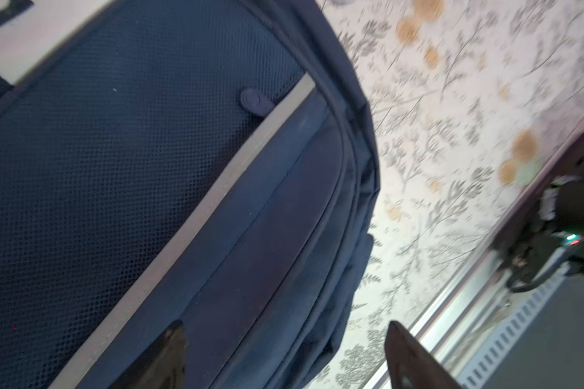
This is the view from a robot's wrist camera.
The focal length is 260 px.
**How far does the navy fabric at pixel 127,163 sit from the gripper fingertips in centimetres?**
~10.8 centimeters

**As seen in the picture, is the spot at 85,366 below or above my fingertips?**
below

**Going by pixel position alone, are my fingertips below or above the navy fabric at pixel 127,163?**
below

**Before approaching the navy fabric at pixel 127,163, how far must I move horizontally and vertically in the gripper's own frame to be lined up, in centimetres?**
8.0 centimeters to the left, then 3.8 centimeters up

